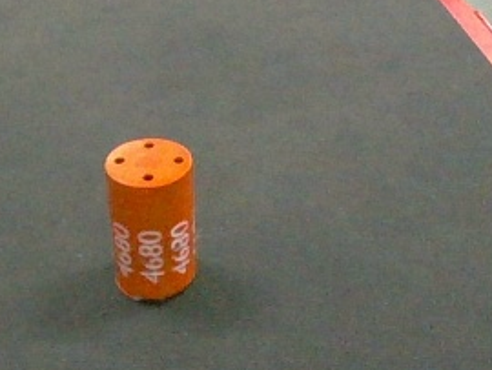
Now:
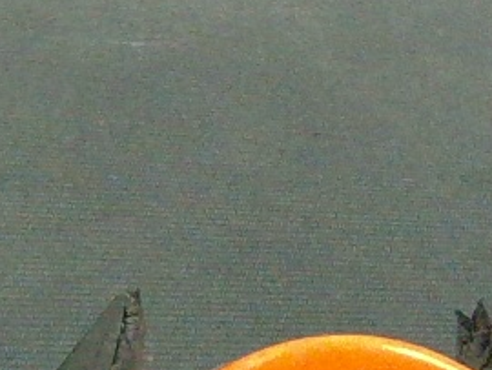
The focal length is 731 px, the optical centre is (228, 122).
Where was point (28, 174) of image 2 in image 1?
[115, 334]
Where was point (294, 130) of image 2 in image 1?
[329, 288]
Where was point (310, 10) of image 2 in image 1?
[335, 200]
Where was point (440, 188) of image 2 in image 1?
[458, 323]
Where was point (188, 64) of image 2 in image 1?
[239, 247]
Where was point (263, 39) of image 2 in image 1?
[298, 224]
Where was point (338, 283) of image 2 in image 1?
out of view
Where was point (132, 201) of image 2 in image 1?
[199, 349]
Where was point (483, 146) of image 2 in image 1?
out of view
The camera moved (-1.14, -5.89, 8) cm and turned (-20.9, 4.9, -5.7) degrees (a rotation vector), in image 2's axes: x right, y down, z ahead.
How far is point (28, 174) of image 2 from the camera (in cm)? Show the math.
Same point in image 1: (115, 334)
Lens distortion: small
With the camera's turn undone = (115, 334) rotated by (20.9, -4.9, 5.7) degrees = (47, 48)
Shift in y = 48 − 174 = -126 px
Pixels from centre = 48 − 122 = -74 px
Depth = (focal length × move down − pixels from centre × move ahead) ÷ shift = (731 × (-5.89) − (-74) × 8) ÷ (-126) = (-4305.59 − (-592)) ÷ (-126) = -3713.59 ÷ (-126) = 29.5 cm
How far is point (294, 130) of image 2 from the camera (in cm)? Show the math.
Same point in image 1: (329, 288)
Lens distortion: small
With the camera's turn undone = (329, 288) rotated by (20.9, -4.9, 5.7) degrees = (261, 24)
Shift in y = 24 − 130 = -106 px
Pixels from centre = 24 − 122 = -98 px
Depth = (focal length × move down − pixels from centre × move ahead) ÷ shift = (731 × (-5.89) − (-98) × 8) ÷ (-106) = (-4305.59 − (-784)) ÷ (-106) = -3521.59 ÷ (-106) = 33.2 cm
